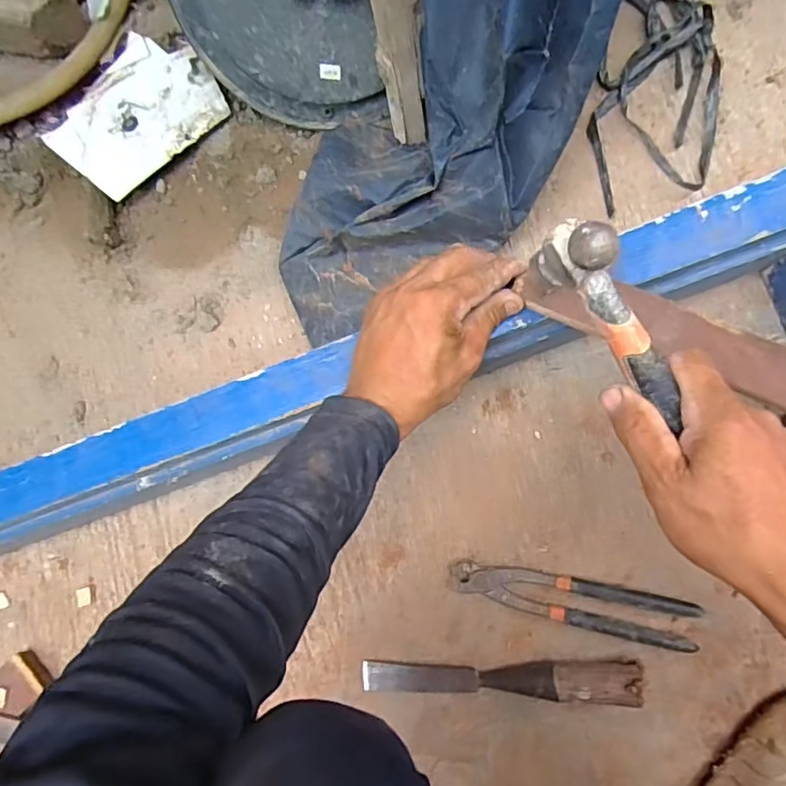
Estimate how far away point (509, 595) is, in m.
0.521
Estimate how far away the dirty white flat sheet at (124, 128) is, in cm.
58.8
